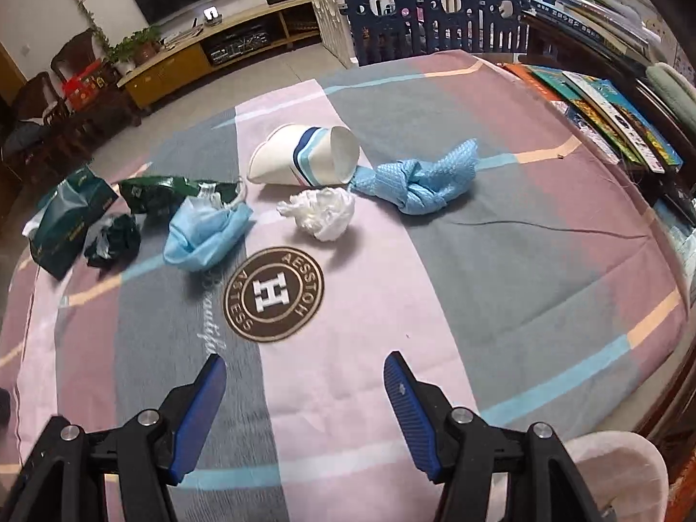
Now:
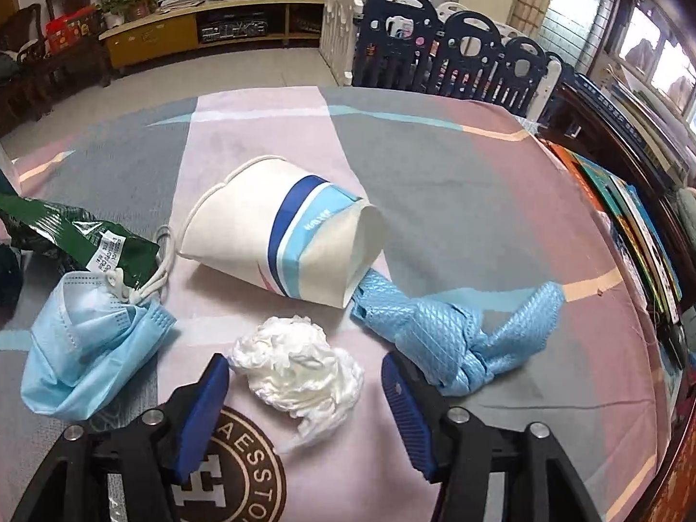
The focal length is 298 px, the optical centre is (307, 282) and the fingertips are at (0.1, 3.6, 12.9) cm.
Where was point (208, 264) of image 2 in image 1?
[267, 183]
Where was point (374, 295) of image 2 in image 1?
[360, 175]
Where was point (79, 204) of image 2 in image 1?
[180, 175]
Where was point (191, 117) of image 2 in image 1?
[234, 120]
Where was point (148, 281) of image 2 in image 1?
[233, 200]
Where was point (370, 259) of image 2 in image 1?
[355, 160]
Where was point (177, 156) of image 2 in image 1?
[233, 141]
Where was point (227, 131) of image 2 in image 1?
[262, 121]
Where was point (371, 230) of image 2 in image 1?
[349, 143]
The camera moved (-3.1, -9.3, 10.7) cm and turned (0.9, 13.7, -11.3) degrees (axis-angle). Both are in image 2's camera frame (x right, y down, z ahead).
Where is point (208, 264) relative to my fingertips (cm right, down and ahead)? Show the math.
Match in image 1: (267, 183)
Lens distortion: too large to triangulate
Depth ≈ 14.2 cm
Right of the camera ≈ -4.9 cm
Down from the camera ≈ -0.9 cm
Offset = (right, down, depth) − fingertips = (-4.9, -0.9, 14.2) − (0.1, 3.6, 12.9) = (-5.0, -4.5, 1.3) cm
If I closed now, would that point be between the fingertips? no
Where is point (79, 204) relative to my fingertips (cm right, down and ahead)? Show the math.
Match in image 1: (180, 175)
Lens distortion: too large to triangulate
Depth ≈ 18.4 cm
Right of the camera ≈ -18.6 cm
Down from the camera ≈ -6.3 cm
Offset = (right, down, depth) − fingertips = (-18.6, -6.3, 18.4) − (0.1, 3.6, 12.9) = (-18.7, -9.9, 5.5) cm
If I closed now, would that point be between the fingertips? no
